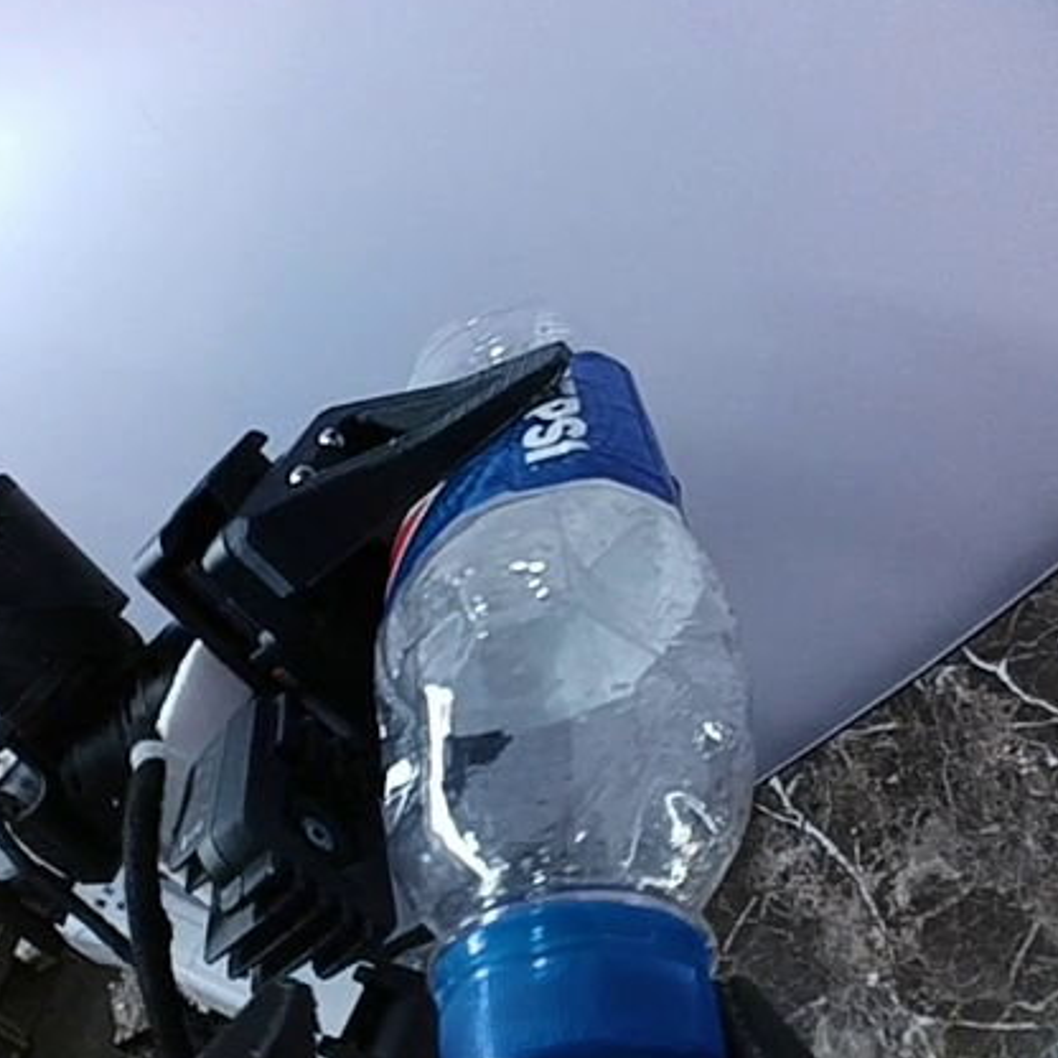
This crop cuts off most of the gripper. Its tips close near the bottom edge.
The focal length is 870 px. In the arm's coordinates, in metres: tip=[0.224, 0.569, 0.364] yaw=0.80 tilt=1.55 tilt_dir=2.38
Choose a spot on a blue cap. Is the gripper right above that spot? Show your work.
Blue cap: pixel (583, 1046)
Spot straight below the gripper: (508, 1021)
Error right in the image ≈ 0.015 m
Error up in the image ≈ -0.014 m
Image right, in the arm's axes = (cos(yaw), sin(yaw)) = (cos(0.80), sin(0.80)) = (0.697, 0.717)
Image up, in the arm's axes = (-sin(yaw), cos(yaw)) = (-0.717, 0.697)
Move = error right × image right + error up × image up = 0.015 × (0.697, 0.717) + (-0.014) × (-0.717, 0.697) = (0.020, 0.001) m
Goal = tip + move = (0.224, 0.569) + (0.020, 0.001) = (0.244, 0.570) m
Length of the move = √(0.020² + 0.001²) = 0.02002 m
Lined up (within 0.02 m)? 0.02002 ≥ 0.02, so no
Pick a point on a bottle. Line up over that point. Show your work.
Bottle: pixel (560, 665)
Spot straight below the gripper: (508, 1021)
Error right in the image ≈ 0.024 m
Error up in the image ≈ 0.031 m
Image right, in the arm's axes = (cos(yaw), sin(yaw)) = (cos(0.80), sin(0.80)) = (0.697, 0.717)
Image up, in the arm's axes = (-sin(yaw), cos(yaw)) = (-0.717, 0.697)
Move = error right × image right + error up × image up = 0.024 × (0.697, 0.717) + 0.031 × (-0.717, 0.697) = (-0.005, 0.039) m
Goal = tip + move = (0.224, 0.569) + (-0.005, 0.039) = (0.219, 0.608) m
Length of the move = √((-0.005)² + 0.039²) = 0.039 m
Lined up before moving (within 0.02 m)? 0.039 ≥ 0.02, so no
